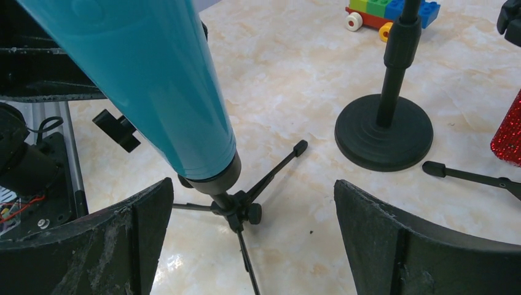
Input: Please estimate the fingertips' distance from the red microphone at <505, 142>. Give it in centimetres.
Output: 21.1
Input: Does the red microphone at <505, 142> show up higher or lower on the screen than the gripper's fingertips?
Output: higher
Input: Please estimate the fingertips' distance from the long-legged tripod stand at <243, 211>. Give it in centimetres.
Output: 13.2
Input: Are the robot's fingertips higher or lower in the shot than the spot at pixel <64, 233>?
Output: higher
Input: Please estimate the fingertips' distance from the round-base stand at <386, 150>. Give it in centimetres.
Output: 20.8
